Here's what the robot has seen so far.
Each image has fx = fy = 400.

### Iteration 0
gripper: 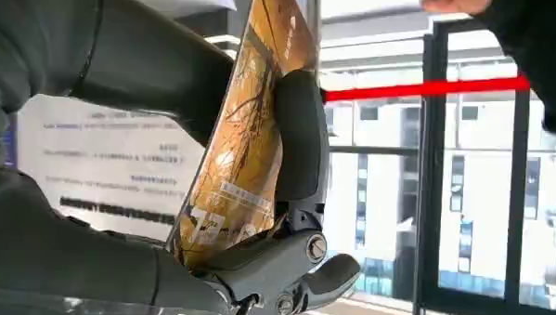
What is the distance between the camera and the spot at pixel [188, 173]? approximately 350 centimeters
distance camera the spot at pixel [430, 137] approximately 338 centimeters

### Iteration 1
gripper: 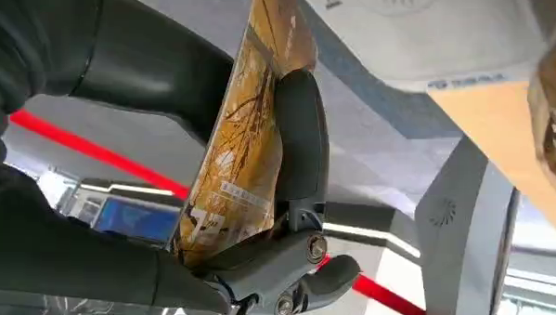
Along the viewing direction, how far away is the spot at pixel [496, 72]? approximately 18 centimeters
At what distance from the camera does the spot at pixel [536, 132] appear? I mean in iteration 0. approximately 306 centimeters
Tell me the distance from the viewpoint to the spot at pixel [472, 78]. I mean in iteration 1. approximately 19 centimeters

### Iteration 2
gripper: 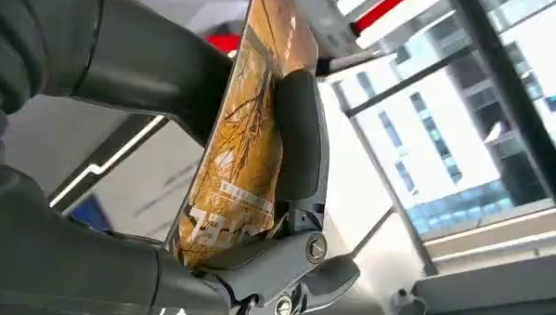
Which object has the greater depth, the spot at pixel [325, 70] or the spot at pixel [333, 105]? the spot at pixel [333, 105]
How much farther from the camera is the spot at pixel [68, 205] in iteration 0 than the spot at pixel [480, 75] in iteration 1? 422 centimeters
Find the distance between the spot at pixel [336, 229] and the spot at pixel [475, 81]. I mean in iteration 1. approximately 362 centimeters
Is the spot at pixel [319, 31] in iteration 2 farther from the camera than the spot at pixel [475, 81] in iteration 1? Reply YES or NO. YES
